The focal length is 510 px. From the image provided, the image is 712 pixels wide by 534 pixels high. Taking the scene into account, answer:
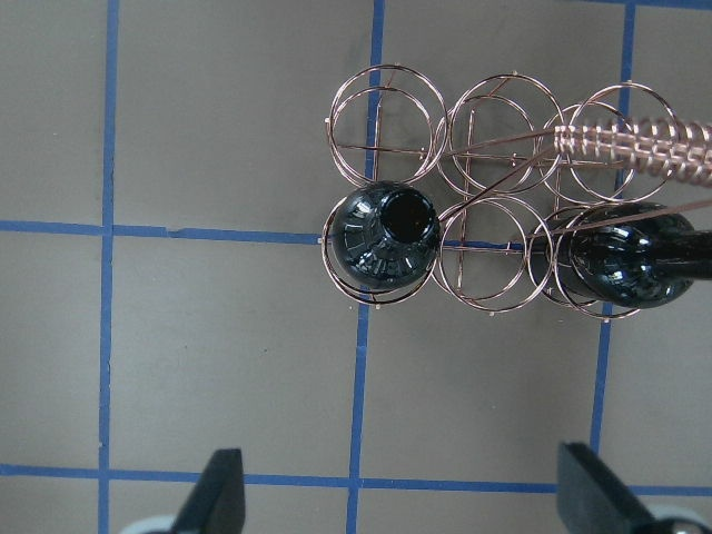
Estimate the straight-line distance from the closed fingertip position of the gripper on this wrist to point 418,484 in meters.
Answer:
0.388

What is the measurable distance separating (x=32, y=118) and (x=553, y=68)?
48.6 cm

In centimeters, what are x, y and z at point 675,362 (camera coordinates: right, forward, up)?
(31.1, 50.9, -9.8)

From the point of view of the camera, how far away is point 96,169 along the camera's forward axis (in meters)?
0.477

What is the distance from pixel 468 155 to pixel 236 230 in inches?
9.10

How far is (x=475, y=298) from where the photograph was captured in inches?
19.05

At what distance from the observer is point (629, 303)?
1.114ft

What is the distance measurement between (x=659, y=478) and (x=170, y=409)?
493mm

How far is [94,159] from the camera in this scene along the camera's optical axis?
0.476m

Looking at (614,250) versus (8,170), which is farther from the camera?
(8,170)

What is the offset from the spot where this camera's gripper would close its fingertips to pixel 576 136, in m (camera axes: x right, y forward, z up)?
(0.063, 0.018, 0.104)

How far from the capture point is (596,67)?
484 millimetres

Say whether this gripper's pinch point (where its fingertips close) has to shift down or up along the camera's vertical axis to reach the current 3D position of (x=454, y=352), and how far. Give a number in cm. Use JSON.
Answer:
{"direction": "down", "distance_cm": 2.6}

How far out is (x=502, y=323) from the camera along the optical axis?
0.500 metres

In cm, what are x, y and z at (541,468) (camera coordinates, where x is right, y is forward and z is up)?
(17.8, 51.3, -20.6)

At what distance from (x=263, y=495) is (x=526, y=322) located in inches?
12.22

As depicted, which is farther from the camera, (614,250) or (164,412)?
(164,412)

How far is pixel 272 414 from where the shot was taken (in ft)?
1.643

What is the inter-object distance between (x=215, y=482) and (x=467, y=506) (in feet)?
1.499

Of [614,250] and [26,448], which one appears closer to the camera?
[614,250]

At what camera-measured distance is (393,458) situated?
50.8cm

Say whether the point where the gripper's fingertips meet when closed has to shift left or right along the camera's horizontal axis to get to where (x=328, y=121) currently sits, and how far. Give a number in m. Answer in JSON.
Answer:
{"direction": "left", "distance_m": 0.037}

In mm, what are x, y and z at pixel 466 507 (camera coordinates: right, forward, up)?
(104, 514, -245)

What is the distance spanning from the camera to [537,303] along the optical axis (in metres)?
0.500

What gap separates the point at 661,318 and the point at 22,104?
2.100ft
